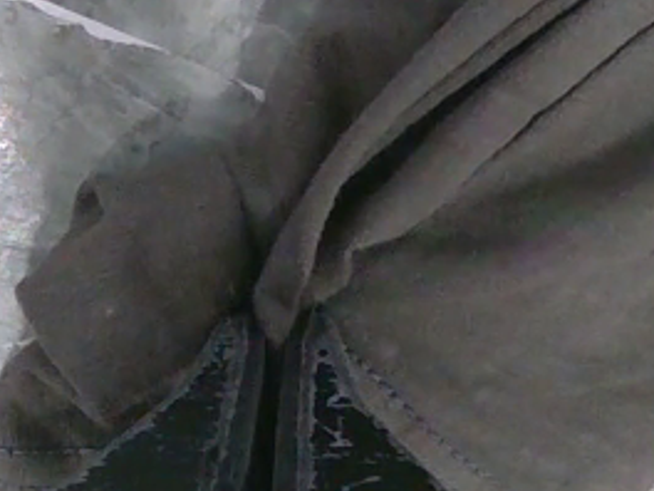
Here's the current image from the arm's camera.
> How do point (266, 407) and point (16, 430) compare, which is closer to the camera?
The closer one is point (266, 407).
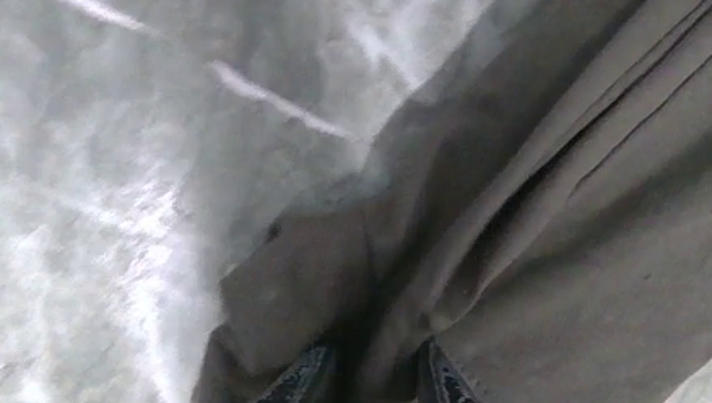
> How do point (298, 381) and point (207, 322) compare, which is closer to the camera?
The closer one is point (298, 381).
